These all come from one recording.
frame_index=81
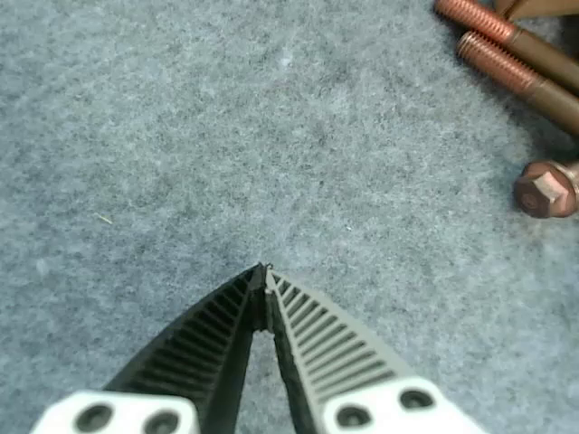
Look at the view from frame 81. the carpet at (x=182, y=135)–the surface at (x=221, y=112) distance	1.5cm
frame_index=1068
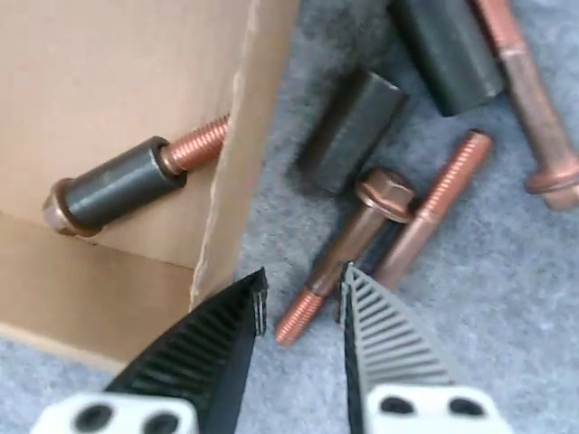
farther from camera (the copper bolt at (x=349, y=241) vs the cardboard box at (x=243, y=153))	the copper bolt
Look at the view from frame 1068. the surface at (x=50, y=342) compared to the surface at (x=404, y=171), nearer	the surface at (x=50, y=342)
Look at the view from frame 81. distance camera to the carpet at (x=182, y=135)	13.8cm
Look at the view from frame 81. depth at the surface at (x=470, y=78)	14.0cm
